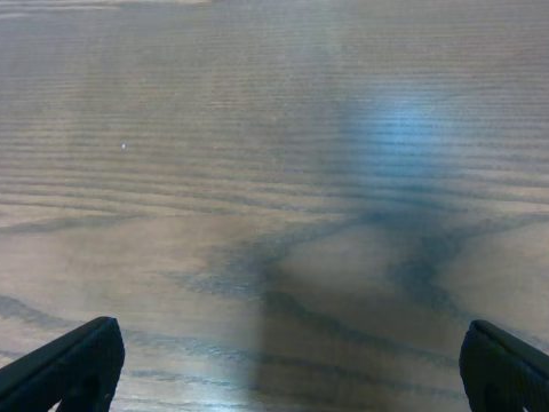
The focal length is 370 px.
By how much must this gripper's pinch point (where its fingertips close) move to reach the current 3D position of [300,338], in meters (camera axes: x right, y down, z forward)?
(0.011, 0.033, 0.092)

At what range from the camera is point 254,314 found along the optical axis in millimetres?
195

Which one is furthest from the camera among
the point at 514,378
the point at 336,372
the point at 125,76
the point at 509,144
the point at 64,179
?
the point at 125,76

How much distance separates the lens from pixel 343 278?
0.640 ft

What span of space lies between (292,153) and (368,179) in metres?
0.049

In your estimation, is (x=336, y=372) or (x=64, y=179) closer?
(x=336, y=372)

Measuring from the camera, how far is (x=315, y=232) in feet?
0.679

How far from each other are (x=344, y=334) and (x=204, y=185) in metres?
0.118

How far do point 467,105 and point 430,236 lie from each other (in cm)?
8.9

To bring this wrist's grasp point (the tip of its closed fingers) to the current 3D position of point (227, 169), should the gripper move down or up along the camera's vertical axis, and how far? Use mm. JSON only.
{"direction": "up", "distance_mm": 56}

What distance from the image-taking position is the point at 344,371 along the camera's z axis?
178 millimetres

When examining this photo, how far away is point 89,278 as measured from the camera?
0.711 feet

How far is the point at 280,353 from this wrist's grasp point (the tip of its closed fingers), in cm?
9.9

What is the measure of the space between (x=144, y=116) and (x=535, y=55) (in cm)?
26.0

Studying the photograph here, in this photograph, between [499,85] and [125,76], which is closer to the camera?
[499,85]

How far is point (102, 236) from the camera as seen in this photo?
226 mm

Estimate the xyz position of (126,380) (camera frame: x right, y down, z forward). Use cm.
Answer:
(-7.6, 9.0, 19.2)

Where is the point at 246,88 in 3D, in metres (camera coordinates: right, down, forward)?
(-0.019, -0.079, 0.252)

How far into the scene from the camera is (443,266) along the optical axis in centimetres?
19.0

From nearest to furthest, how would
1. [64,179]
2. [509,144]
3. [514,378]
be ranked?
[514,378] < [509,144] < [64,179]

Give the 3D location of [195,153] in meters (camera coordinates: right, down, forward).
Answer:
(-0.050, -0.033, 0.238)

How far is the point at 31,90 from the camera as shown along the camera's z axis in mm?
282

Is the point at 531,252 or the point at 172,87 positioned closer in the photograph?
the point at 531,252

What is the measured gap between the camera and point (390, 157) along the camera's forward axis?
218 millimetres

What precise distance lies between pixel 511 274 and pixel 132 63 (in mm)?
282

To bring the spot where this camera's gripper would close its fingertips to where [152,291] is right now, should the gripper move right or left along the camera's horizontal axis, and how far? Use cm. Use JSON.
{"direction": "left", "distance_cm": 7.0}

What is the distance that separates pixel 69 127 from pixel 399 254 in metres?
0.234
